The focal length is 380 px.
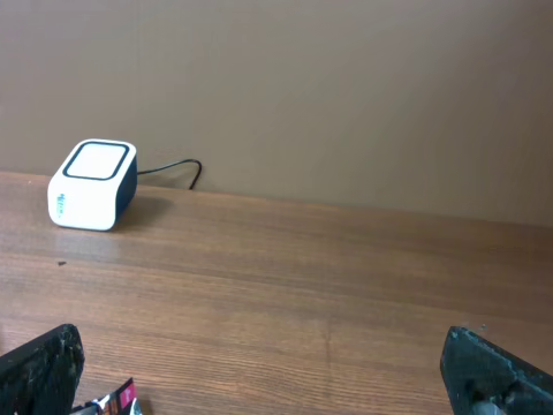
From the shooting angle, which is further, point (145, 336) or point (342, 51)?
point (342, 51)

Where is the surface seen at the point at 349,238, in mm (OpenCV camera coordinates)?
(105, 44, 541)

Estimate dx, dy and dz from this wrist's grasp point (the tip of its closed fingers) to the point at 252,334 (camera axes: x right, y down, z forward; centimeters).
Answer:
(-1.9, 8.5, 25.5)

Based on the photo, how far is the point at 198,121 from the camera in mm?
591

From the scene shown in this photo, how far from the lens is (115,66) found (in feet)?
1.832

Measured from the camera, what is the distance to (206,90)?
0.571 m

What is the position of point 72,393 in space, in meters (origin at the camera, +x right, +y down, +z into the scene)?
(-0.050, 0.046, 0.089)

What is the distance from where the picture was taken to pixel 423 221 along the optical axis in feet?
2.023

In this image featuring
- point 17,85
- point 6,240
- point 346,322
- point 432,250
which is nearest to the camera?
point 346,322

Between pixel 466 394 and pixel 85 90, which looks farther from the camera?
pixel 85 90

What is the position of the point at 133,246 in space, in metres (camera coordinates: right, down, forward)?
(-0.180, 0.048, 0.462)

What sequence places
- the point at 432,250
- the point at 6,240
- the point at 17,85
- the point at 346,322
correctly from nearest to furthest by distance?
the point at 346,322 < the point at 6,240 < the point at 432,250 < the point at 17,85

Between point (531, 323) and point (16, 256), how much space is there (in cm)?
58.0

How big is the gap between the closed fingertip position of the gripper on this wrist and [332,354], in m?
0.269

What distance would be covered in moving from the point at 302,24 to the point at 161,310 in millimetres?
425

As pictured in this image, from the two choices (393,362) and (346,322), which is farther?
(346,322)

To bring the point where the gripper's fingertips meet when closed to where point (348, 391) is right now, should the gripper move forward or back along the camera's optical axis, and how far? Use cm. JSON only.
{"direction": "forward", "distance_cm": 21.1}

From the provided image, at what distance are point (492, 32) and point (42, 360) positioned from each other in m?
0.640

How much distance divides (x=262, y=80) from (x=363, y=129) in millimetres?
175

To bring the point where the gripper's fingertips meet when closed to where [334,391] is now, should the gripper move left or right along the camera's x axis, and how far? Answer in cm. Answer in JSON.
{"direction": "right", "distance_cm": 5.1}

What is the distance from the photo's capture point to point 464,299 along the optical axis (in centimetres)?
43.9

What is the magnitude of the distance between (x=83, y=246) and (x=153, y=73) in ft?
0.922

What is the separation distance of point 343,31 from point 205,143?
267mm

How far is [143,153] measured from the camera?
0.615m

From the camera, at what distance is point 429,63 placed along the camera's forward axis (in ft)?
1.803

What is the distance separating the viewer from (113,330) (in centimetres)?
33.4

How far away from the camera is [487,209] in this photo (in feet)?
2.109
